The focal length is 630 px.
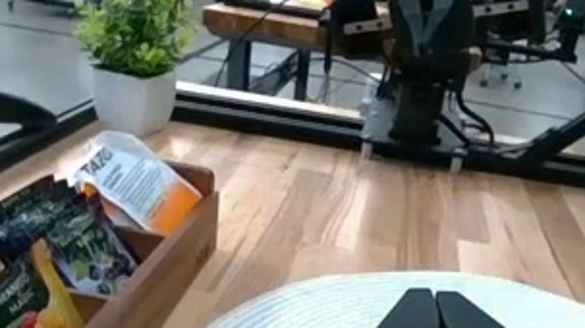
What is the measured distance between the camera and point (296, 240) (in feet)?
1.728

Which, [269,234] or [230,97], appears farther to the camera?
[230,97]

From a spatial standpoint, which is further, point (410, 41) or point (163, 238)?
point (410, 41)

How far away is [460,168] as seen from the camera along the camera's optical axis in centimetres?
72.7

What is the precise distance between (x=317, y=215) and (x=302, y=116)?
0.254 m

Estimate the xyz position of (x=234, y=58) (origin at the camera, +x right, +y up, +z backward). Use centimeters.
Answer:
(-16.0, 30.4, -190.8)

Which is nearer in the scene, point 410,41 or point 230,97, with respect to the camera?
point 410,41

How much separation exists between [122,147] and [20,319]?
6.74 inches

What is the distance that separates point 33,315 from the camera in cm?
31.3

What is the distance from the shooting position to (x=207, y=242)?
475 mm

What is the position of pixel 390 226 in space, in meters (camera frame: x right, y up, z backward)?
(0.091, -0.058, -0.566)

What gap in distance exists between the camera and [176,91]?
0.765 m

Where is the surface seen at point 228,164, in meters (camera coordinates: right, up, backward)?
(-0.064, -0.002, -0.673)

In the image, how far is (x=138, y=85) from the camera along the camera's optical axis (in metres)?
0.707

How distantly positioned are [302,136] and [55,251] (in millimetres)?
442

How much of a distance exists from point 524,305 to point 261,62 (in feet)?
6.080

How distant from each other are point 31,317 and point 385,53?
0.424 meters

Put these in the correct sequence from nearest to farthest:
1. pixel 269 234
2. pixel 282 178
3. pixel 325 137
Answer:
pixel 269 234, pixel 282 178, pixel 325 137

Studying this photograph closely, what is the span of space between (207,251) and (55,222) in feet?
0.425

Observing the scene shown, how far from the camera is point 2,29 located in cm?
436.4

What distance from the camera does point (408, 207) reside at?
608 mm

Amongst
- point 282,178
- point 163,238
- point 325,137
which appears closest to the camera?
point 163,238

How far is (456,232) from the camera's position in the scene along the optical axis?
56.4 centimetres
